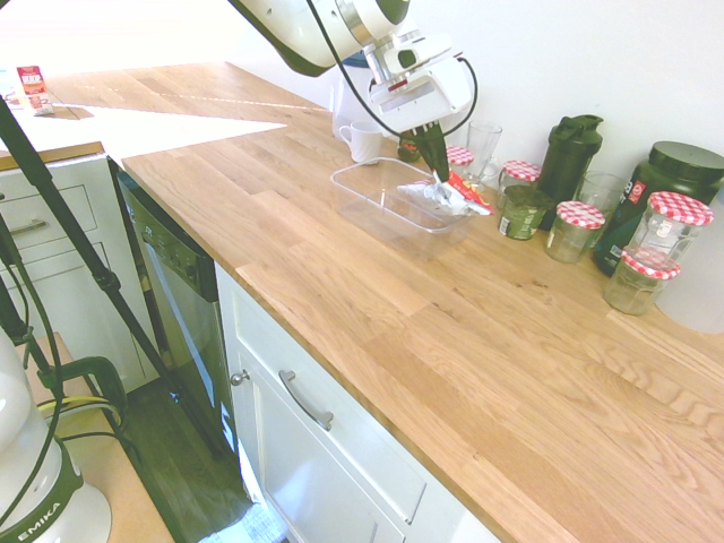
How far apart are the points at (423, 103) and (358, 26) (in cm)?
14.9
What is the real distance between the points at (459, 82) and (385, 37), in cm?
12.3
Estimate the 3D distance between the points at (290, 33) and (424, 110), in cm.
21.6
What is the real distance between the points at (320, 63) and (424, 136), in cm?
19.4
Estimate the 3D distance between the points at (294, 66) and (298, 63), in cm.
0.6
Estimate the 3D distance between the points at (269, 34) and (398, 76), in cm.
19.9
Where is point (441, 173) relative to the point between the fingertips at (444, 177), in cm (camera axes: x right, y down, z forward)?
-0.6, -0.2, -1.4
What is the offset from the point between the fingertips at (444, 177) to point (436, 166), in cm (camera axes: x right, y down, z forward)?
-1.5, -1.3, -1.4
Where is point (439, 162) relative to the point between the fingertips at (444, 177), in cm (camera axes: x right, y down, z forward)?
-1.1, -1.9, -2.2
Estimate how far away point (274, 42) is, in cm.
54.8
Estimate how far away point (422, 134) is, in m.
0.69
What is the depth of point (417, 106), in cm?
65.4
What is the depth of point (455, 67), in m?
0.59
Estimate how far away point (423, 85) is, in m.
0.63
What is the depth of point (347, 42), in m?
0.56
